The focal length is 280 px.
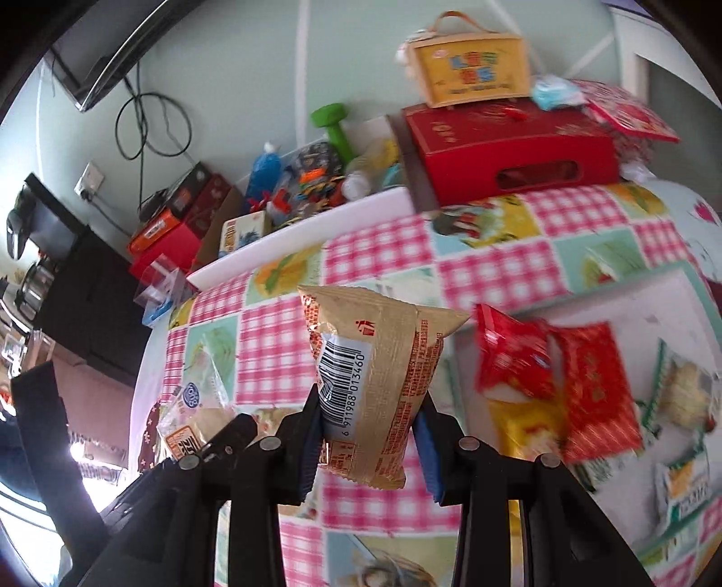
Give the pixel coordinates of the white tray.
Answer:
[582,294]

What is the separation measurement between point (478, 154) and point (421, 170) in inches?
7.14

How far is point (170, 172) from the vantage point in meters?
0.502

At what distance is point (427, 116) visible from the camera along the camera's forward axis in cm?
38.6

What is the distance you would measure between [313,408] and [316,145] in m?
0.554

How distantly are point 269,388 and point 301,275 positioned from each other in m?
0.137

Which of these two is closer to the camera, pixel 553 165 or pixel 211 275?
pixel 553 165

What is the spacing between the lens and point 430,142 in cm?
33.3

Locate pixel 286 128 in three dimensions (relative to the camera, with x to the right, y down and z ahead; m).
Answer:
(-0.173, -0.413, 0.481)

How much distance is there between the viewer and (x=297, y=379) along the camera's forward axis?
27.6 cm

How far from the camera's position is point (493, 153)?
299 millimetres

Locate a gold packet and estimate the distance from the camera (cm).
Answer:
[375, 375], 9.1 cm

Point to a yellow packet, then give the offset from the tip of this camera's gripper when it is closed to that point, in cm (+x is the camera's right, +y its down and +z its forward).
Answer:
[524,420], offset (9.9, 2.8, 1.8)

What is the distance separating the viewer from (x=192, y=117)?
403 millimetres

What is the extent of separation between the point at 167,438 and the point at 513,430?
226 mm

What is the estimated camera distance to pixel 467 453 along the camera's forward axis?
0.227 ft

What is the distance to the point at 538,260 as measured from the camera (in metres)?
0.228

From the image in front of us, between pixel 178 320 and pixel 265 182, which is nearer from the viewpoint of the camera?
pixel 178 320

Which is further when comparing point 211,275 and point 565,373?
point 211,275

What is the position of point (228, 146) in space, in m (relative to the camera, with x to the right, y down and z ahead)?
(-0.319, -0.399, 0.493)
